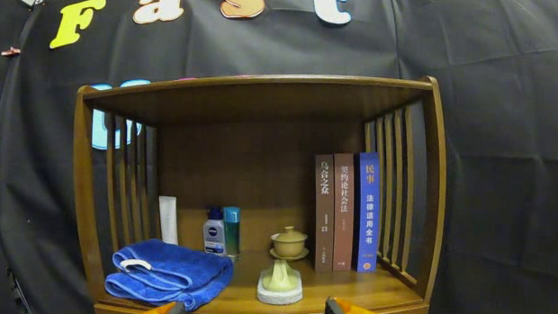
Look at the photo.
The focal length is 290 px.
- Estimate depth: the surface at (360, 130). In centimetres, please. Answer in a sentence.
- Looking through the camera, the surface at (360, 130) is about 74.0 cm away.
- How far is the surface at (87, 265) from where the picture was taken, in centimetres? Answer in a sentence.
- From the lens, the surface at (87, 265) is about 35.7 cm away.
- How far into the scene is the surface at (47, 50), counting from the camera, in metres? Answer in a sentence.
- In camera coordinates, the surface at (47, 50) has a depth of 0.991 m.
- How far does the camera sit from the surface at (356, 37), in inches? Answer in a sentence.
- The z-distance from the camera to the surface at (356, 37) is 45.7 in.
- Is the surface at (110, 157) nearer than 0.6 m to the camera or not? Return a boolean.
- true
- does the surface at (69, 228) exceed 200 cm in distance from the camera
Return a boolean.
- false
